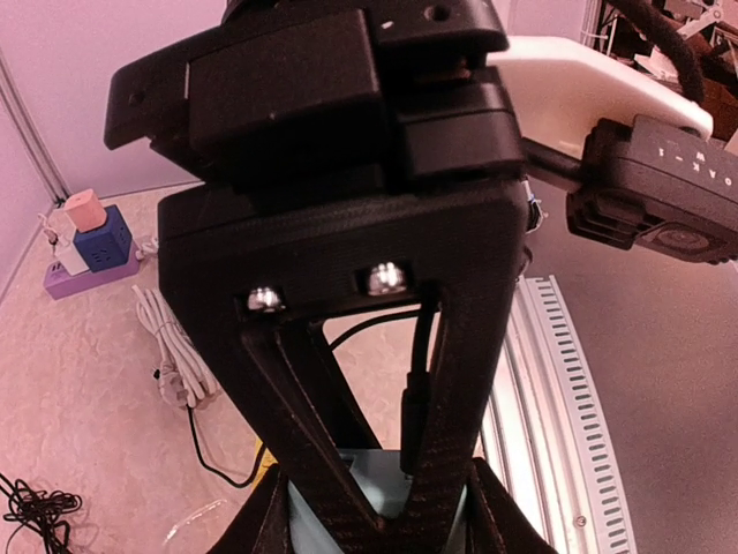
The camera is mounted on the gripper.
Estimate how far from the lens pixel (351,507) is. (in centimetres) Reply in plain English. Pixel (351,507) sits about 7.2cm away.
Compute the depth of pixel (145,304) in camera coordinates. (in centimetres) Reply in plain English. Somewhere near 43.6cm.
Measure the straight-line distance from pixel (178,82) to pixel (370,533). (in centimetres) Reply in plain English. It's about 8.9cm.
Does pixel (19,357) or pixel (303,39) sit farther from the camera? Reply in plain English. It would be pixel (19,357).
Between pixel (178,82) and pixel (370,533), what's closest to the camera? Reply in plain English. Should be pixel (178,82).
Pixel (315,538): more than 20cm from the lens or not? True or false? False.
